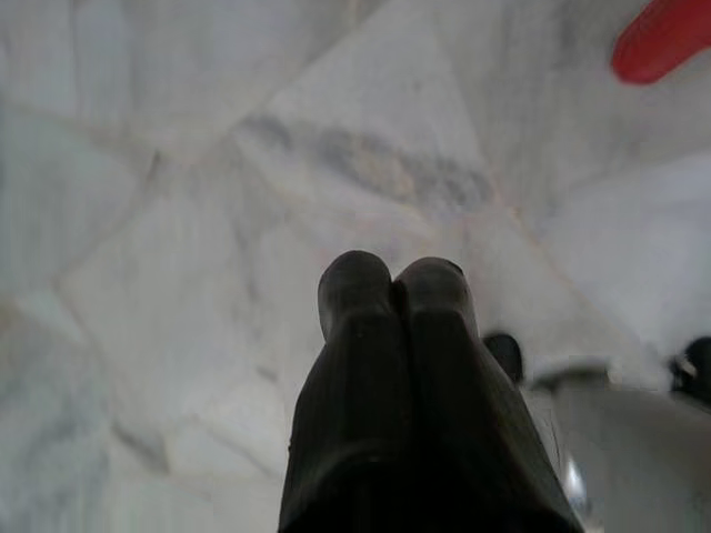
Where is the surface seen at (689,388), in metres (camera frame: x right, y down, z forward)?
(0.435, 0.156, 0.577)

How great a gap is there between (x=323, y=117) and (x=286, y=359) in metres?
0.364

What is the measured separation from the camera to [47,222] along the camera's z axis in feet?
2.574

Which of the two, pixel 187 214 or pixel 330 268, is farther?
pixel 187 214

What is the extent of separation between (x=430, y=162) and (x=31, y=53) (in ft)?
2.505

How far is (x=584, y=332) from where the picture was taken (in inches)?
23.79

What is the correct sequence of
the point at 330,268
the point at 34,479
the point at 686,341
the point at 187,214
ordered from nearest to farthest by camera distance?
the point at 330,268
the point at 686,341
the point at 187,214
the point at 34,479

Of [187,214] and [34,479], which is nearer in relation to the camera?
[187,214]

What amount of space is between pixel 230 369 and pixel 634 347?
1.906 ft

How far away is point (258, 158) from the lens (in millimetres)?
661

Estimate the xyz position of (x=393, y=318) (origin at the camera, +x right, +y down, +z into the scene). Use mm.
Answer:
(6, 8, 74)

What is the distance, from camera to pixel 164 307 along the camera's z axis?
69.7cm

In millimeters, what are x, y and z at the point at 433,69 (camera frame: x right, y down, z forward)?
(107, -283, 625)

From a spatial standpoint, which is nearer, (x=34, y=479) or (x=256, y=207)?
(x=256, y=207)

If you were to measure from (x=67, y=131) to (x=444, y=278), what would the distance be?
89.9 centimetres

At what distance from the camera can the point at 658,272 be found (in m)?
0.590

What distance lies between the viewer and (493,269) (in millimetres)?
618

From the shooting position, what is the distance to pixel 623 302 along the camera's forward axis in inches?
23.47

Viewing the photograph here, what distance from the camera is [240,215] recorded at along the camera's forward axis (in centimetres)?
67.2

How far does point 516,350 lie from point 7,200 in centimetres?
91.6

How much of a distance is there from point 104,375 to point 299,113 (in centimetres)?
53.0

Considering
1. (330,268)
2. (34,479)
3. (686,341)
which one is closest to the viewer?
(330,268)

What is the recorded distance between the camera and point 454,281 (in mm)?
87
